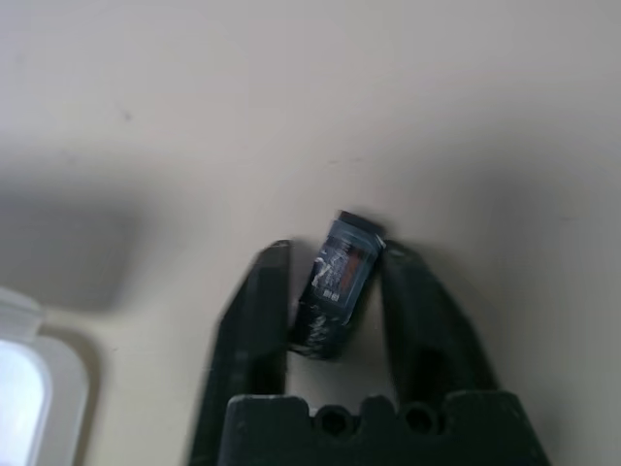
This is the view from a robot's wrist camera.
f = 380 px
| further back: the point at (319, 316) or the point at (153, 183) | the point at (153, 183) |
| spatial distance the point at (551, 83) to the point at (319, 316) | 106 millimeters |
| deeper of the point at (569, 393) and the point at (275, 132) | the point at (275, 132) |
